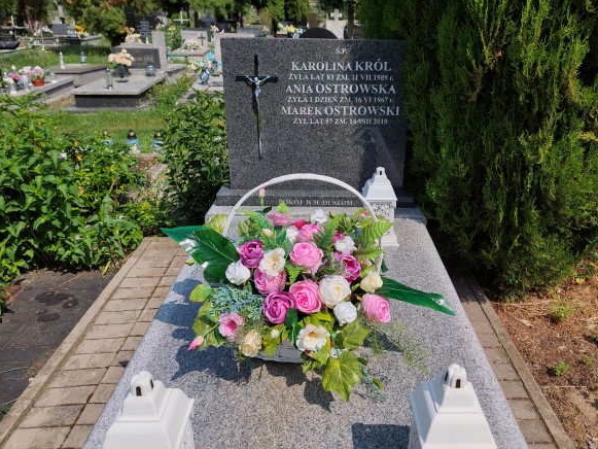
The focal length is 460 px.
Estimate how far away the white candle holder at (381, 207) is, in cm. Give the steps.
Edges: (371, 176), (399, 245)
Physical size ≈ 33.1 cm
Apparent size = √((399 - 371)² + (245 - 176)²) = 74 px
Distance from the camera = focal length × physical size / apparent size = 460 × 33.1 / 74 = 205.8 cm
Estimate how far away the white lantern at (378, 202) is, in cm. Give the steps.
Edges: (371, 177), (398, 246)
Physical size ≈ 33.1 cm
Apparent size = √((398 - 371)² + (246 - 177)²) = 74 px
Distance from the camera = focal length × physical size / apparent size = 460 × 33.1 / 74 = 205.8 cm
